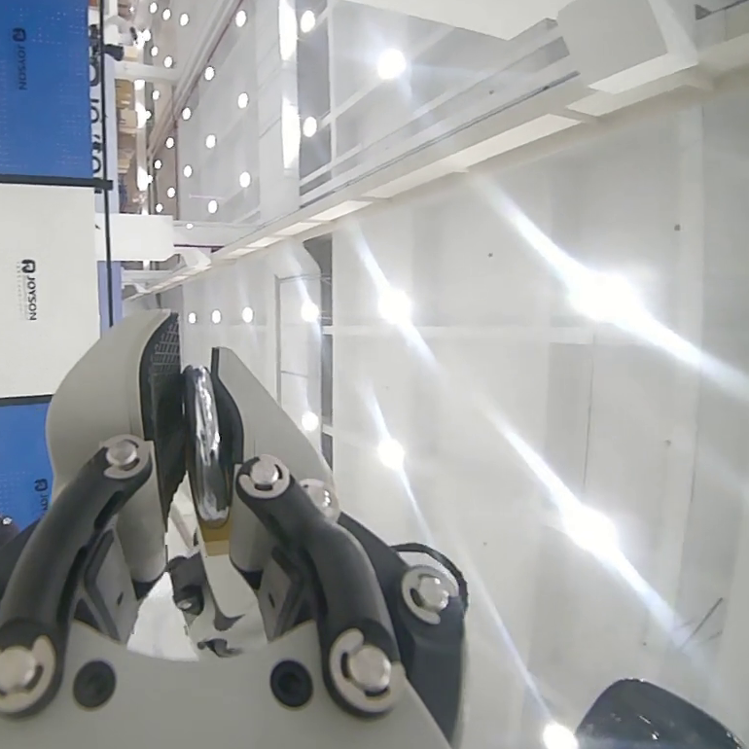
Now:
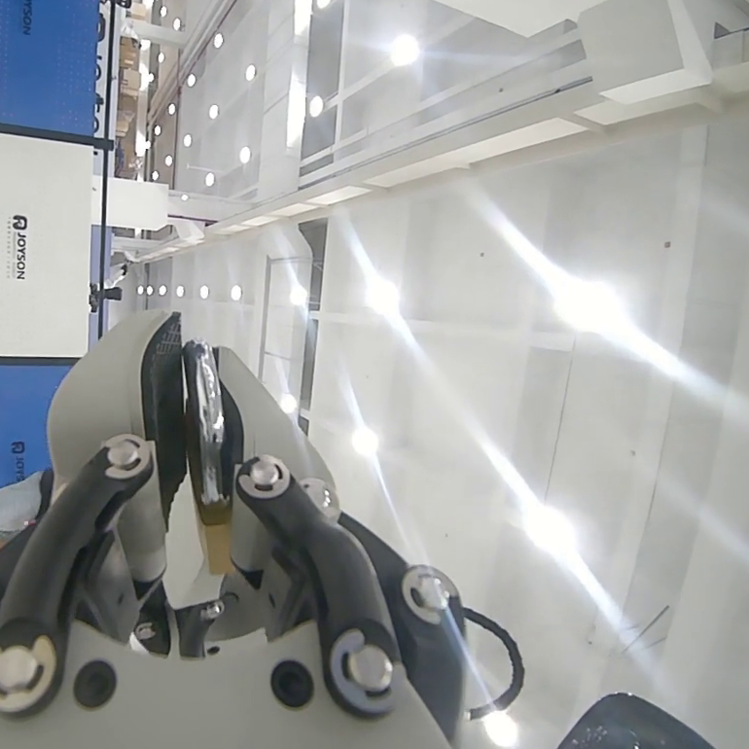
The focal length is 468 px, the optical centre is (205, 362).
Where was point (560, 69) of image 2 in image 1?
[546, 67]
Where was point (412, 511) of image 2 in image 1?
[446, 520]
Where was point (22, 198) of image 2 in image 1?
[29, 243]
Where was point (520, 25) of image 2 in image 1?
[500, 30]
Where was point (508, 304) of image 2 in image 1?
[520, 302]
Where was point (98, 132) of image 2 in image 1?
[98, 173]
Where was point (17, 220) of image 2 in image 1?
[25, 264]
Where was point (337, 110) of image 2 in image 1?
[330, 128]
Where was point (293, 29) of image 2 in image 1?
[280, 55]
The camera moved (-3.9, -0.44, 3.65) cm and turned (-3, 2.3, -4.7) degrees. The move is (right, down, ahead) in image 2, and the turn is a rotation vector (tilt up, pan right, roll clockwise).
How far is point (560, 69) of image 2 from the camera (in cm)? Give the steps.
In image 1: (546, 67)
Lens distortion: too large to triangulate
Depth ~ 364.4 cm
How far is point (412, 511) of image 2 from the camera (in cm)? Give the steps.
In image 1: (446, 520)
Lens distortion: small
With the camera's turn undone = (446, 520) rotated by (3, -2.3, 4.7) degrees = (407, 508)
Shift in x = 407 - 412 = -5 px, too small to triangulate
Depth ~ 467.6 cm
